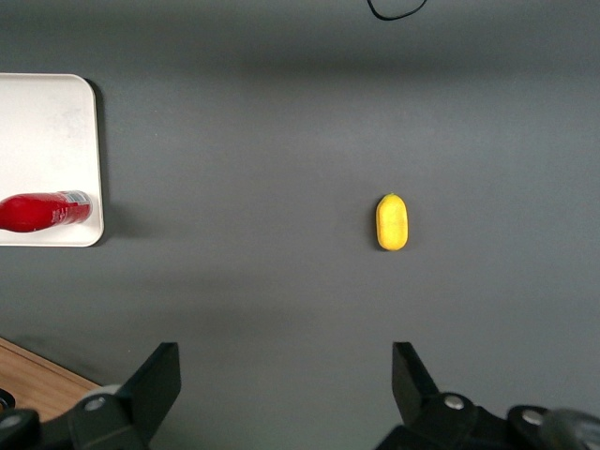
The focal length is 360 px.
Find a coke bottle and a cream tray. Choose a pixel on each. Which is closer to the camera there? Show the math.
Coke bottle: at (45, 211), depth ≈ 46.3 cm
Cream tray: at (43, 122), depth ≈ 55.9 cm
Compare the depths: 46.3 < 55.9
Closer to the camera: coke bottle
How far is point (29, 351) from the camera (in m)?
0.606
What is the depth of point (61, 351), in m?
0.611
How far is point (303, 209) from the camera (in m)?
0.582
